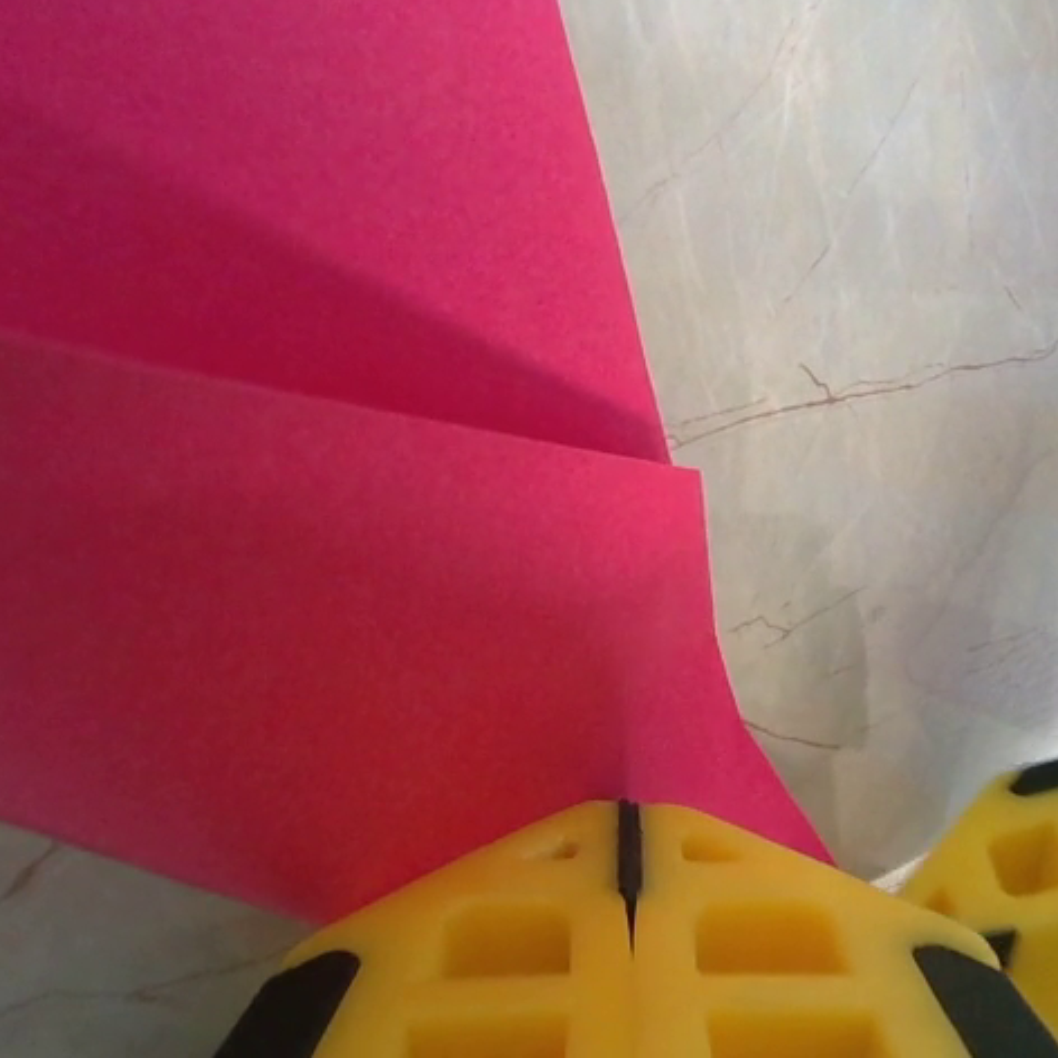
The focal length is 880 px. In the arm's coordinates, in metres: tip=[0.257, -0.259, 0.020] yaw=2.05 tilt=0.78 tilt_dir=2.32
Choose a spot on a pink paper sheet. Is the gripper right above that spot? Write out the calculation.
Pink paper sheet: pixel (274, 648)
Where the gripper would land: (612, 844)
Error right in the picture: about -0.034 m
Error up in the picture: about 0.032 m
Picture right, in the arm's axes = (cos(yaw), sin(yaw)) = (cos(2.05), sin(2.05)) = (-0.461, 0.887)
Picture up, in the arm's axes = (-sin(yaw), cos(yaw)) = (-0.887, -0.461)
Move = error right * picture right + error up * picture up = -0.034 * (-0.461, 0.887) + 0.032 * (-0.887, -0.461) = (-0.013, -0.045) m
Goal = tip + move = (0.257, -0.259) + (-0.013, -0.045) = (0.244, -0.304) m
Distance to move = sqrt((-0.013)^2 + (-0.045)^2) = 0.047 m
Lined up (within 0.02 m)? 0.047 >= 0.02, so no
